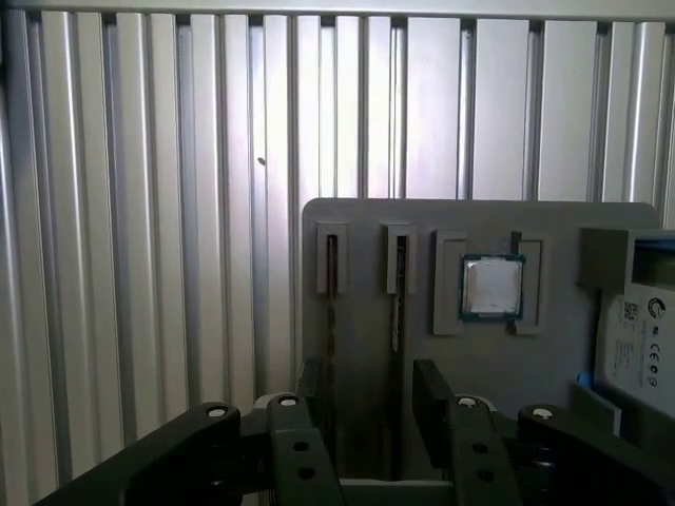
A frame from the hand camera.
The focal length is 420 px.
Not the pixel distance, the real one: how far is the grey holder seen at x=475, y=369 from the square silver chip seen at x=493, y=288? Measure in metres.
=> about 0.052 metres
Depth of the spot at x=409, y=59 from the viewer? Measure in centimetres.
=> about 23.3 centimetres
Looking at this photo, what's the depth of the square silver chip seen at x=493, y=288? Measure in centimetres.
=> about 22.7 centimetres
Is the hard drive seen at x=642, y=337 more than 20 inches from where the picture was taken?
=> no
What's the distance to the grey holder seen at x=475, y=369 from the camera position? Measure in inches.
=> about 9.6 inches
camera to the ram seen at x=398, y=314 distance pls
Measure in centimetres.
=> about 23.2 centimetres
